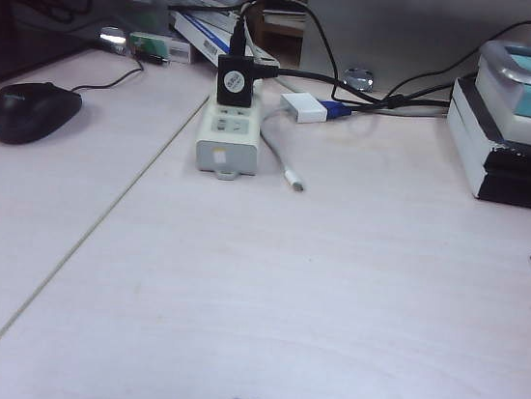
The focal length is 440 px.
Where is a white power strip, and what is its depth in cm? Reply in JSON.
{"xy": [229, 130], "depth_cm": 40.5}
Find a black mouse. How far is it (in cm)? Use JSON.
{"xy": [23, 111], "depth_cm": 40.9}
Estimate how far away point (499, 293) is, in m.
0.321
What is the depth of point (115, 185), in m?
0.375
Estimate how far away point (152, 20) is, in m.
0.641
